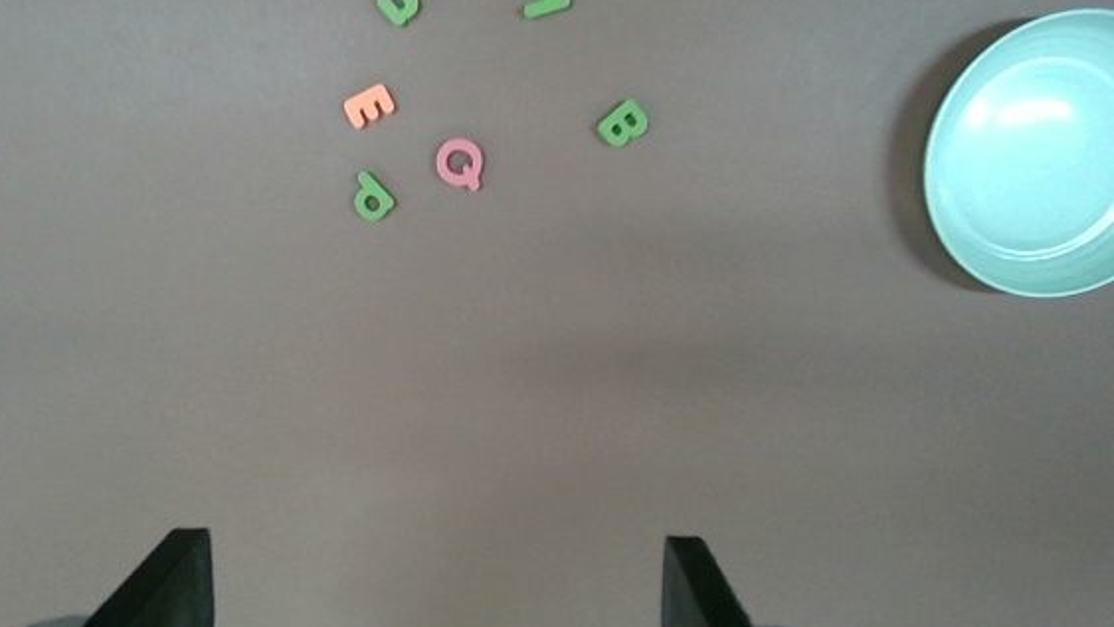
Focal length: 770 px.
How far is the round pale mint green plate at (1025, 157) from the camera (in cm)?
53.6
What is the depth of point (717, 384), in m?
0.586
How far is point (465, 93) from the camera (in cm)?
53.9
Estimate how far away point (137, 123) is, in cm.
53.9
